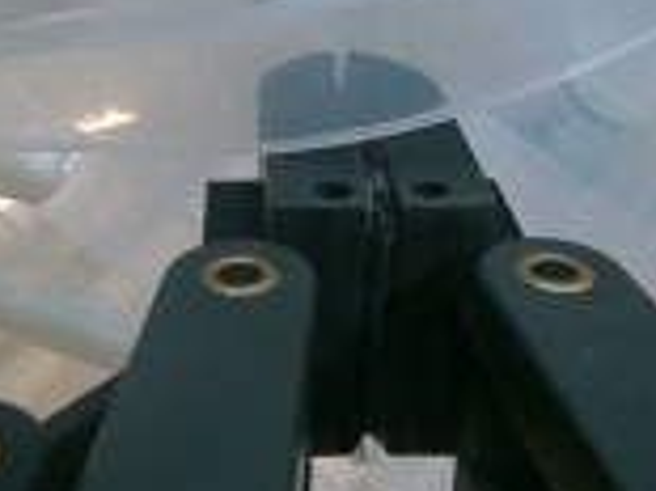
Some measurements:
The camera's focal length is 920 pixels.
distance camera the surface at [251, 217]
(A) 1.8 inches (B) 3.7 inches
(B) 3.7 inches
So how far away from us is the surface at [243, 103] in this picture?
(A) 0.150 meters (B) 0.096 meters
(B) 0.096 meters
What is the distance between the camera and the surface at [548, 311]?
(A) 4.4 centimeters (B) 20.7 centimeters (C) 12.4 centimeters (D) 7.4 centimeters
(D) 7.4 centimeters
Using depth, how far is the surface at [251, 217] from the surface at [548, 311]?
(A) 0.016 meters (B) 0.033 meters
(B) 0.033 meters
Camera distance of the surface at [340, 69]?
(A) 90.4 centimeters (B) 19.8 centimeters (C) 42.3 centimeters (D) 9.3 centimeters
(D) 9.3 centimeters
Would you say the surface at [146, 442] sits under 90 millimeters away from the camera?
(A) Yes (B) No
(A) Yes
